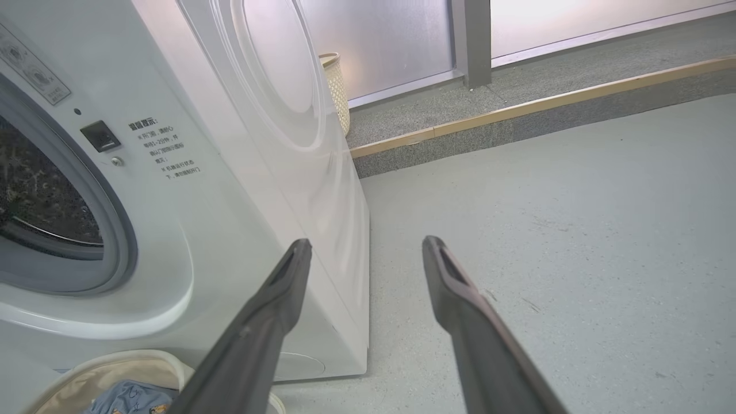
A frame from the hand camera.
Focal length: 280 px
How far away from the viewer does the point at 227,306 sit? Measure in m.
about 0.333 m
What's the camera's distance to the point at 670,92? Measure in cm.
about 79.0 cm
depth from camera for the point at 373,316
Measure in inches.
about 22.5 in
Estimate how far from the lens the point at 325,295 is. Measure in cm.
about 35.5 cm
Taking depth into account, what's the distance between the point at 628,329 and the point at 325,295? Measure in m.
about 0.487 m
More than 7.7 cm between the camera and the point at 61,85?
yes
